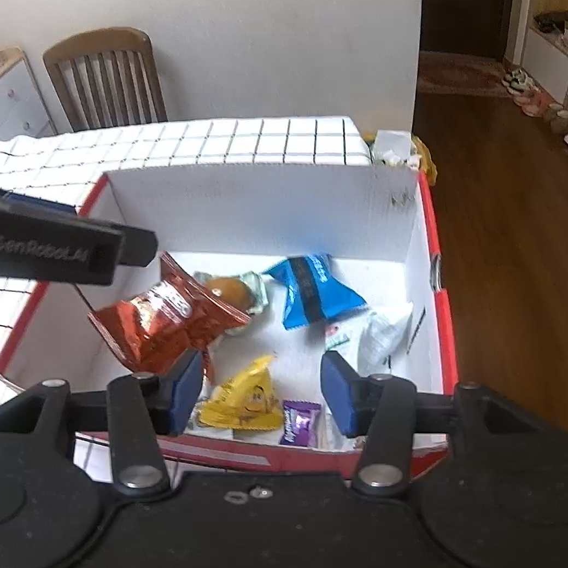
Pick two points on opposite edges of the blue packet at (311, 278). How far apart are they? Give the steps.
Physical size ≈ 5.3 cm
Edges: (304, 256), (326, 319)
Size in the image = √((326 - 304)² + (319 - 256)²) = 67 px
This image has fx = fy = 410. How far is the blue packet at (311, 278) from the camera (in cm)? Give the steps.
Distance from the camera = focal length · physical size / size in the image = 410 · 5.3 / 67 = 32.4 cm
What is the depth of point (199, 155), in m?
0.51
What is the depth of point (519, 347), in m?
1.02
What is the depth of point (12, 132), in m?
1.06
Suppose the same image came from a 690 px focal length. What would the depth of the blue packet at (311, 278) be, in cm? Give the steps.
Distance from the camera = focal length · physical size / size in the image = 690 · 5.3 / 67 = 54.6 cm
